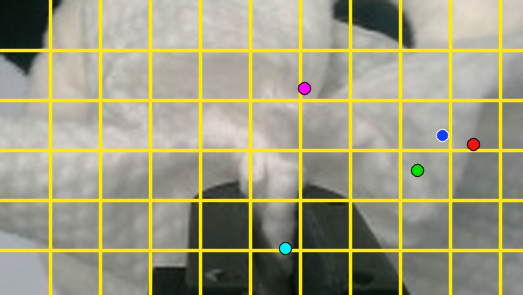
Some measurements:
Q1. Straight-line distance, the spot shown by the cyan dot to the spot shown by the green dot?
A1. 28 mm

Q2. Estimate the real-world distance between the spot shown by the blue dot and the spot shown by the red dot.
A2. 14 mm

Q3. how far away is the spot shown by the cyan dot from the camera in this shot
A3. 102 mm

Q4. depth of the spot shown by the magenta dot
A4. 120 mm

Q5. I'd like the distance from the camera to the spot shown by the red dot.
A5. 119 mm

